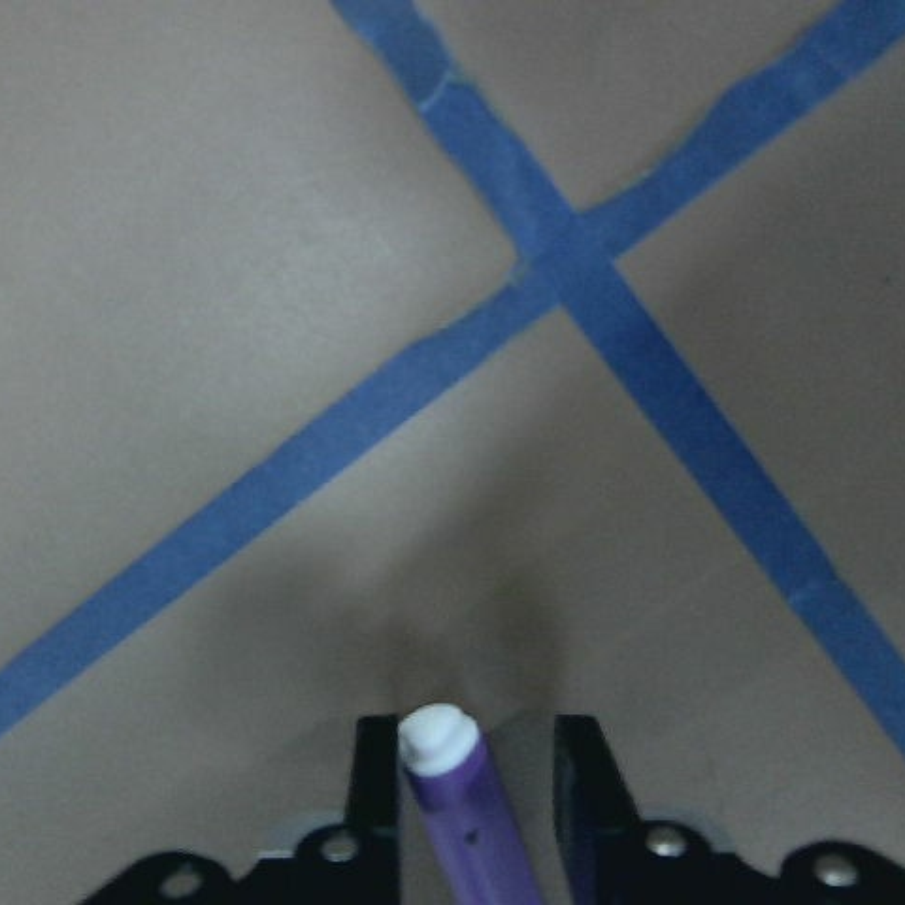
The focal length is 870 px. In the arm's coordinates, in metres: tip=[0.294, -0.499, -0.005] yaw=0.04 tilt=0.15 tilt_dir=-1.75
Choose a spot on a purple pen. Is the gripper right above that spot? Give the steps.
Purple pen: pixel (444, 745)
Where the gripper would land: (476, 769)
Offset right in the picture ≈ -0.007 m
Offset up in the picture ≈ 0.009 m
Picture right, in the arm's axes = (cos(yaw), sin(yaw)) = (cos(0.04), sin(0.04)) = (0.999, 0.040)
Picture up, in the arm's axes = (-sin(yaw), cos(yaw)) = (-0.040, 0.999)
Move = offset right × picture right + offset up × picture up = -0.007 × (0.999, 0.040) + 0.009 × (-0.040, 0.999) = (-0.007, 0.009) m
Target = tip + move = (0.294, -0.499) + (-0.007, 0.009) = (0.287, -0.490) m
Length of the move = √((-0.007)² + 0.009²) = 0.011 m
Lined up (within 0.02 m)? 0.011 < 0.02, so yes
